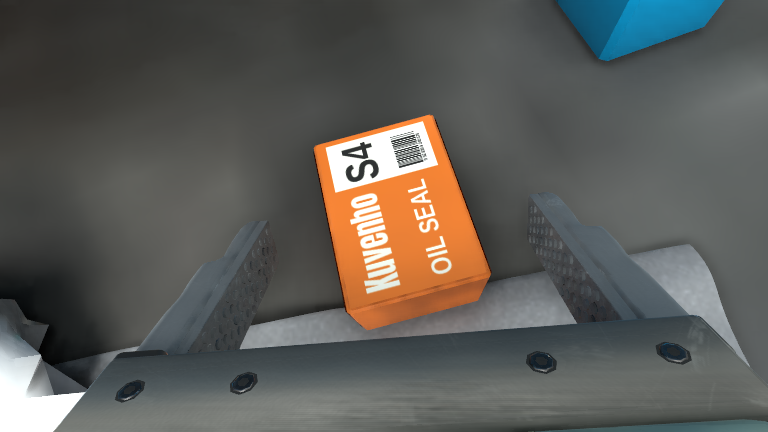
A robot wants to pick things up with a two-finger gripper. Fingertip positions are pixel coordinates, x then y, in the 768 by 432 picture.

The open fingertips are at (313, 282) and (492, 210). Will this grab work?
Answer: Yes

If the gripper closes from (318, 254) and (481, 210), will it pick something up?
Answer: Yes

